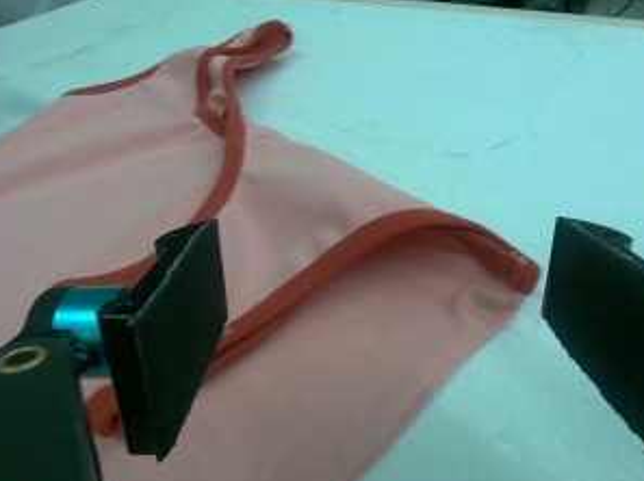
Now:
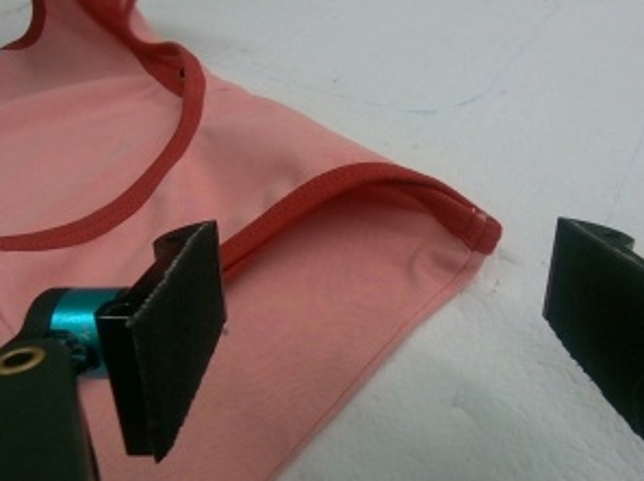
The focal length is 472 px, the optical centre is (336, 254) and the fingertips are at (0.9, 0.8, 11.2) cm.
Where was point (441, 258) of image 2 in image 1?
[483, 297]
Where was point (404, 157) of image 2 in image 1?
[441, 199]
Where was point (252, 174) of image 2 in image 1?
[299, 220]
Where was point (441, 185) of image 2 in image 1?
[480, 228]
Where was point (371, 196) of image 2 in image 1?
[416, 241]
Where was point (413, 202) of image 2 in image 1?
[455, 246]
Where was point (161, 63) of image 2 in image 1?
[205, 107]
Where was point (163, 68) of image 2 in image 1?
[207, 111]
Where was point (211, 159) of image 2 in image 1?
[257, 204]
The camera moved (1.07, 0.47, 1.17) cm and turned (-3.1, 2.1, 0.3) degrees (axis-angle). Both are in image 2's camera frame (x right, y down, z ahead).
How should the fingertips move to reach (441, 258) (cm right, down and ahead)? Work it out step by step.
Same point in image 1: (483, 297)
Lens distortion: small
Without the rotation = (483, 297) rotated by (3.1, -2.1, -0.3) degrees = (464, 270)
Disparity in x = 464 - 441 = 23 px
Pixels from centre = 464 - 336 = 128 px
Depth = (focal length * move right - pixels from centre * move ahead) / disparity = (472 * 1.07 - 128 * 1.17) / 23 = (505.04 - 149.76) / 23 = 355.28 / 23 = 15.4 cm
Right of the camera = (x - centre x) * depth / focal length = (441 - 336) * 15.4 / 472 = 3.4 cm
Down from the camera = (y - centre y) * depth / focal length = (258 - 254) * 15.4 / 472 = 0.1 cm
Offset = (right, down, depth) - fingertips = (3.4, 0.1, 15.4) - (0.9, 0.8, 11.2) = (2.5, -0.7, 4.2) cm
Between the fingers? no
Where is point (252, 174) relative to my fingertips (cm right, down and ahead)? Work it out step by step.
Same point in image 1: (299, 220)
Lens distortion: small
Without the rotation = (299, 220) rotated by (3.1, -2.1, -0.3) degrees = (281, 194)
Disparity in x = 281 - 252 = 29 px
Pixels from centre = 281 - 336 = -55 px
Depth = (focal length * move right - pixels from centre * move ahead) / disparity = (472 * 1.07 - (-55) * 1.17) / 29 = (505.04 - (-64.35)) / 29 = 569.39 / 29 = 19.6 cm
Right of the camera = (x - centre x) * depth / focal length = (252 - 336) * 19.6 / 472 = -3.5 cm
Down from the camera = (y - centre y) * depth / focal length = (174 - 254) * 19.6 / 472 = -3.3 cm
Offset = (right, down, depth) - fingertips = (-3.5, -3.3, 19.6) - (0.9, 0.8, 11.2) = (-4.4, -4.1, 8.4) cm
Between the fingers? no
